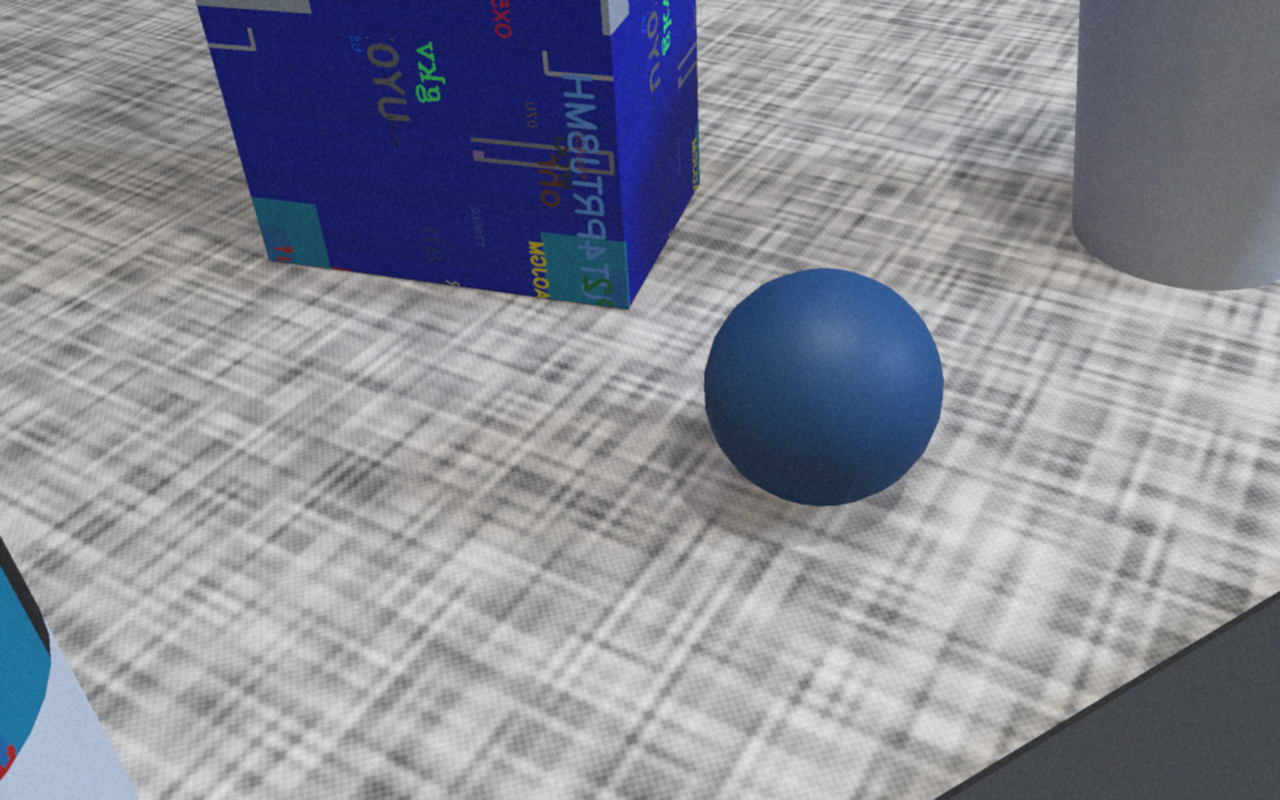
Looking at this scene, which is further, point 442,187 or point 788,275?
point 442,187

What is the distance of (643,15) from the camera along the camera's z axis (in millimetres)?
253

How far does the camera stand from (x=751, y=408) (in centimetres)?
20.0

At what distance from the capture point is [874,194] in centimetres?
31.4

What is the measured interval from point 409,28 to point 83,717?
0.152 meters

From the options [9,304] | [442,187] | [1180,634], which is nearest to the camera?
[1180,634]

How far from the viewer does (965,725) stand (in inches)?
7.21

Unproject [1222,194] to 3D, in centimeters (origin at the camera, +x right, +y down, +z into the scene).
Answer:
(12.4, -4.4, 25.3)

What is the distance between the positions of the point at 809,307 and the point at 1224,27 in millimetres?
105

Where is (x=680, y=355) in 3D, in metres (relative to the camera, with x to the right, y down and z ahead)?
(0.009, -0.010, 0.262)

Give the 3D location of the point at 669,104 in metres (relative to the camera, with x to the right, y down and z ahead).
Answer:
(0.007, -0.070, 0.282)

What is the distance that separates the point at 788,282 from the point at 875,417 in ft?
0.095

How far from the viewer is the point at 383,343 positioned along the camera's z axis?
271mm

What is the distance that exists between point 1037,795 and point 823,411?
6.6 cm

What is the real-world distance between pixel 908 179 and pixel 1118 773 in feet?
0.630

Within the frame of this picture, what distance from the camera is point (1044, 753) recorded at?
0.165 metres

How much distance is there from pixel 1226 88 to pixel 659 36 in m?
0.118

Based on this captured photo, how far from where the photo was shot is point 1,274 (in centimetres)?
30.4

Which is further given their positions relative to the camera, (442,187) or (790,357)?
(442,187)

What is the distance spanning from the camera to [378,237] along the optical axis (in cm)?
28.6

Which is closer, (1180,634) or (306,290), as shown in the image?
(1180,634)

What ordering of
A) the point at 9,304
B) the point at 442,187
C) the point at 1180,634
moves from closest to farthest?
1. the point at 1180,634
2. the point at 442,187
3. the point at 9,304

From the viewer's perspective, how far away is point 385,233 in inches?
11.18
